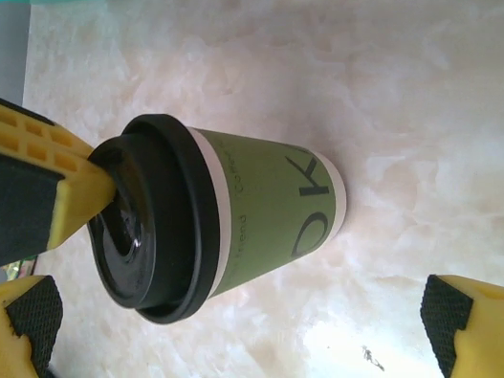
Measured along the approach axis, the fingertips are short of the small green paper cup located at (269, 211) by 0.066 m.
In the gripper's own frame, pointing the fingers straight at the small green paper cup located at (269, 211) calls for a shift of 0.012 m right and 0.020 m down.
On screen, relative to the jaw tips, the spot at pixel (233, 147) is higher.
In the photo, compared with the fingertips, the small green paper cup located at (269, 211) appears higher.
